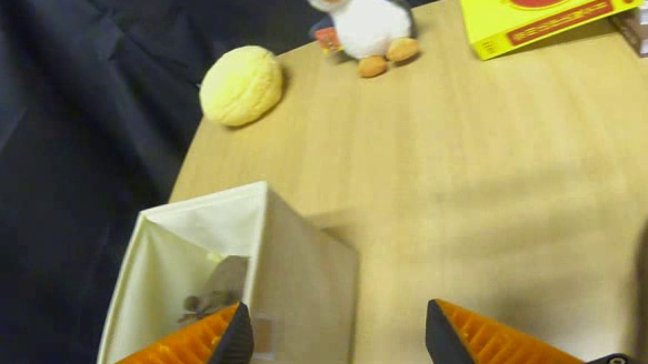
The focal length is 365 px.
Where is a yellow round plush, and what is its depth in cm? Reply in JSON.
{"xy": [239, 86], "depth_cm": 57.4}
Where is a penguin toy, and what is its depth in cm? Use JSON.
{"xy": [359, 14], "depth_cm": 49.8}
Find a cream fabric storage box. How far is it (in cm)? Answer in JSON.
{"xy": [286, 303], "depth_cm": 24.0}
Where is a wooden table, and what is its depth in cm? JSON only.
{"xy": [521, 159], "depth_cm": 34.9}
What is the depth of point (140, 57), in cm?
90.2
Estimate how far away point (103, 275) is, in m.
0.79
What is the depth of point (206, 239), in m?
0.37
